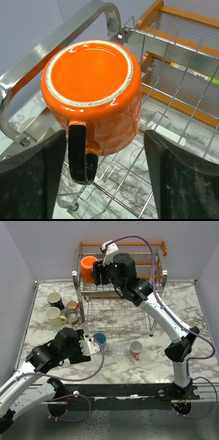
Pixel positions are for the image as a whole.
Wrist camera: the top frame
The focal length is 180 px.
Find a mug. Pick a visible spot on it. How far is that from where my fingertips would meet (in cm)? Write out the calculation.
Where the fingertips would meet: at (105, 132), depth ≈ 14.9 cm
Mug: at (92, 87), depth ≈ 13.5 cm
Forward = object depth - fingertip depth = 13.5 - 14.9 = -1.4 cm
Right of the fingertips ≈ -0.9 cm
Down from the fingertips ≈ -3.5 cm
Total distance = √(forward² + right² + down²) = √((-1.4)² + (-0.9)² + (-3.5)²) = 3.9 cm
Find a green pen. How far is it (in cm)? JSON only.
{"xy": [195, 75], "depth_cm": 45.9}
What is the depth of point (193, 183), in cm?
6.0
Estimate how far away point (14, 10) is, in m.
0.51
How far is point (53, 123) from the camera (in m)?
0.21
